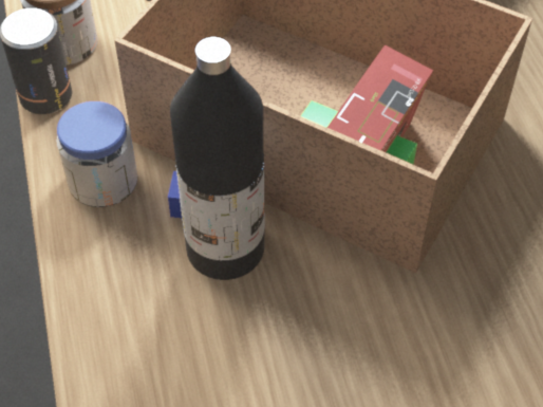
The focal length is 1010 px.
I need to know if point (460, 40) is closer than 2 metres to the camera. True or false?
true
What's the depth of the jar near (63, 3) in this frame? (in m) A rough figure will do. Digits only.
1.2
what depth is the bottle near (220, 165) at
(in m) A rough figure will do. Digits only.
0.9
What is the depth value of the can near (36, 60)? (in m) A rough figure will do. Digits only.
1.2
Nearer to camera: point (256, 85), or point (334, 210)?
point (334, 210)
